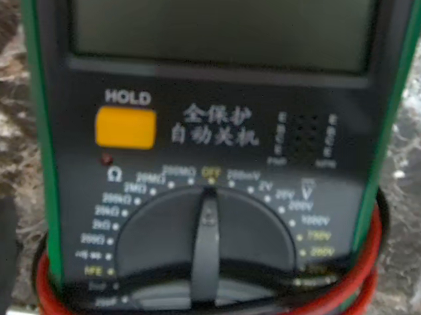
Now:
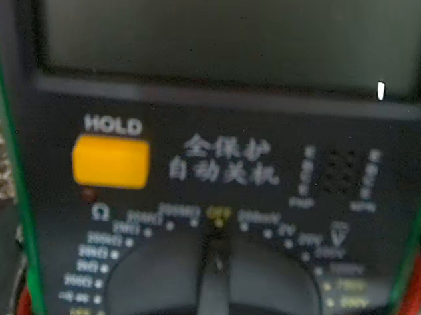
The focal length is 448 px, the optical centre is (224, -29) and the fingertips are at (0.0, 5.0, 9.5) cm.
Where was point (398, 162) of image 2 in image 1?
[351, 124]
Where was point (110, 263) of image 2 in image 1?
[121, 221]
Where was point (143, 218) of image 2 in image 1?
[149, 178]
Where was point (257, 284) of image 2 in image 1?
[242, 237]
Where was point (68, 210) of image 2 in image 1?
[88, 173]
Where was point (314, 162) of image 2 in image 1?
[286, 125]
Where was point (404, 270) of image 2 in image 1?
[361, 221]
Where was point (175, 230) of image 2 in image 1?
[176, 189]
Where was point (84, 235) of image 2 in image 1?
[100, 196]
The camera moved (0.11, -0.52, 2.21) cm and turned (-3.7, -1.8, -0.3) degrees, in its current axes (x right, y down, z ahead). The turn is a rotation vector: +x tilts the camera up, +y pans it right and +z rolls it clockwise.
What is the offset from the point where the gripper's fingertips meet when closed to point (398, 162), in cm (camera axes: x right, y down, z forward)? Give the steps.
Same point in image 1: (351, 124)
Lens distortion: small
With the camera's turn undone = (351, 124) rotated by (3.7, 1.8, 0.3) degrees = (363, 94)
Disparity in y = 94 - 162 = -68 px
Pixels from centre = 94 - (-29) = 123 px
Depth = (focal length * move down - pixels from centre * move ahead) / disparity = (448 * (-0.52) - 123 * 2.21) / (-68) = (-232.96 - 271.83) / (-68) = -504.79 / (-68) = 7.4 cm
Right of the camera: about 2.9 cm
Down from the camera: about 3.0 cm
Offset = (right, down, depth) - fingertips = (2.9, 3.0, 7.4) - (0.0, 5.0, 9.5) = (2.9, -2.0, -2.1) cm
If I closed now, would that point be between the fingertips? no
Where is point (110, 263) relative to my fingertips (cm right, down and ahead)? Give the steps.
Same point in image 1: (121, 221)
Lens distortion: small
With the camera's turn undone = (121, 221) rotated by (3.7, 1.8, 0.3) degrees = (138, 182)
Disparity in y = 182 - 263 = -81 px
Pixels from centre = 182 - (-29) = 211 px
Depth = (focal length * move down - pixels from centre * move ahead) / disparity = (448 * (-0.52) - 211 * 2.21) / (-81) = (-232.96 - 466.31) / (-81) = -699.27 / (-81) = 8.6 cm
Right of the camera: about -2.2 cm
Down from the camera: about 5.3 cm
Offset = (right, down, depth) - fingertips = (-2.2, 5.3, 8.6) - (0.0, 5.0, 9.5) = (-2.2, 0.3, -0.9) cm
If I closed now, would that point be between the fingertips? maybe
